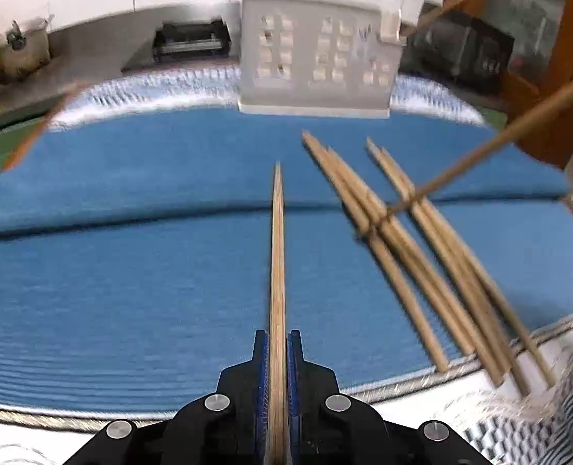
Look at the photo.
Which object has the greater depth, point column 261, row 183 or the white utensil holder at column 318, row 62? Answer: the white utensil holder at column 318, row 62
Estimate depth: the blue mat at column 121, row 276. Measure in cm. Round it. Answer: 18 cm
Point column 53, row 434 and point column 97, row 261: distance? Measure in cm. Round it. Answer: 12 cm
5 cm — is point column 53, row 434 closer than that to the camera? Answer yes or no. Answer: no
Could you work out the distance between the white utensil holder at column 318, row 62 and the blue mat at column 121, row 276? Measure in cm. Round it. Answer: 29 cm
How far away from the viewer does point column 97, row 261 sit? Measure in cm. Round it. Answer: 19 cm
Out of point column 469, row 341 and point column 149, row 399, which one is the farther away? Answer: point column 469, row 341
